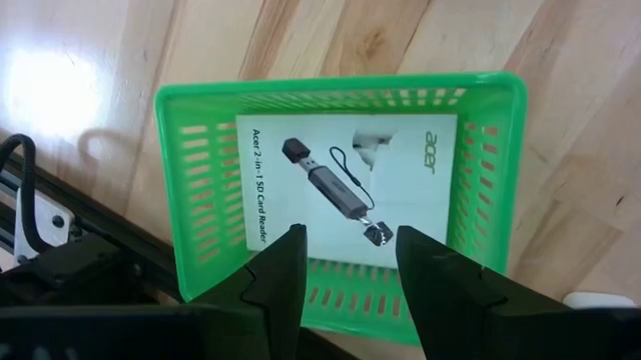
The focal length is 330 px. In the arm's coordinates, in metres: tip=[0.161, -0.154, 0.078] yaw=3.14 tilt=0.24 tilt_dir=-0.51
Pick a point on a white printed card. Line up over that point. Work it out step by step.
White printed card: at (345, 185)
Where the gripper would land: (368, 191)
Gap right in the picture ≈ -0.012 m
Gap up in the picture ≈ 0.002 m
Picture right, in the arm's axes = (cos(yaw), sin(yaw)) = (cos(3.14), sin(3.14)) = (-1.000, 0.002)
Picture up, in the arm's axes = (-sin(yaw), cos(yaw)) = (-0.002, -1.000)
Move = gap right × picture right + gap up × picture up = -0.012 × (-1.000, 0.002) + 0.002 × (-0.002, -1.000) = (0.012, -0.002) m
Target = tip + move = (0.161, -0.154) + (0.012, -0.002) = (0.173, -0.156) m
Distance to move = √(0.012² + (-0.002)²) = 0.012 m
Lined up to begin with (within 0.02 m)? 0.012 < 0.02, so yes
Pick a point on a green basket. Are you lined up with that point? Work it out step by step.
Green basket: at (200, 200)
Where the gripper would land: (368, 191)
Gap right in the picture ≈ -0.085 m
Gap up in the picture ≈ -0.004 m
Picture right, in the arm's axes = (cos(yaw), sin(yaw)) = (cos(3.14), sin(3.14)) = (-1.000, 0.002)
Picture up, in the arm's axes = (-sin(yaw), cos(yaw)) = (-0.002, -1.000)
Move = gap right × picture right + gap up × picture up = -0.085 × (-1.000, 0.002) + (-0.004) × (-0.002, -1.000) = (0.085, 0.004) m
Target = tip + move = (0.161, -0.154) + (0.085, 0.004) = (0.246, -0.150) m
Distance to move = √(0.085² + 0.004²) = 0.085 m
Lined up (within 0.02 m)? 0.085 ≥ 0.02, so no
